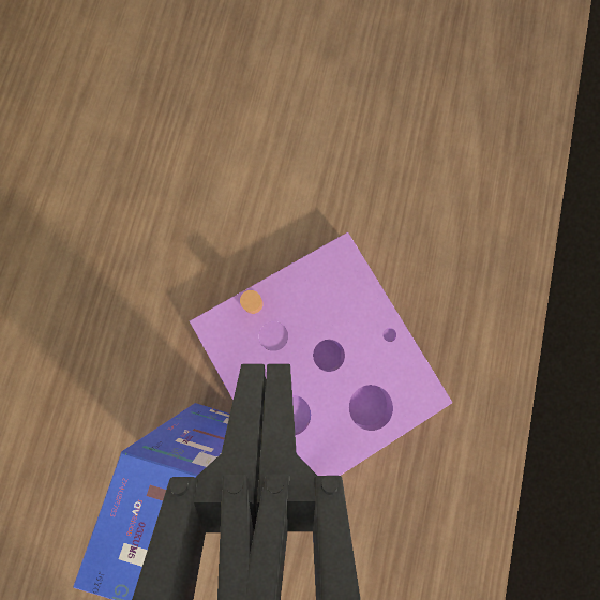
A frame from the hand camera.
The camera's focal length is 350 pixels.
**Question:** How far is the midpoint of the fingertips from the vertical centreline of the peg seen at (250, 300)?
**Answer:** 6 cm.

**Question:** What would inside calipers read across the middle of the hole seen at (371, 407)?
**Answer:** 4 cm.

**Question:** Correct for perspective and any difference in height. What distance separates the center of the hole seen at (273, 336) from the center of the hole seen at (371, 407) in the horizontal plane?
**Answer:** 12 cm.

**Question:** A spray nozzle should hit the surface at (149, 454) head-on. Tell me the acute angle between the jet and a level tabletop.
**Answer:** 1°.

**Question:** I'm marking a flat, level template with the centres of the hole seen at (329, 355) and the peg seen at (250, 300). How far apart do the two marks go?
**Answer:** 9 cm.

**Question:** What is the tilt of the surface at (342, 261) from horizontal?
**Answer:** 0°.

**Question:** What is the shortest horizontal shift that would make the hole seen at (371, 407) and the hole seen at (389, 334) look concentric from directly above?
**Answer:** 7 cm.

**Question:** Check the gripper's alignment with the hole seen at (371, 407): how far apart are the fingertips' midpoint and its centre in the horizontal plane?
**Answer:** 10 cm.

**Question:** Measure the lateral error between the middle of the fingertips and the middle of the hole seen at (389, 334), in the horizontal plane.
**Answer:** 12 cm.

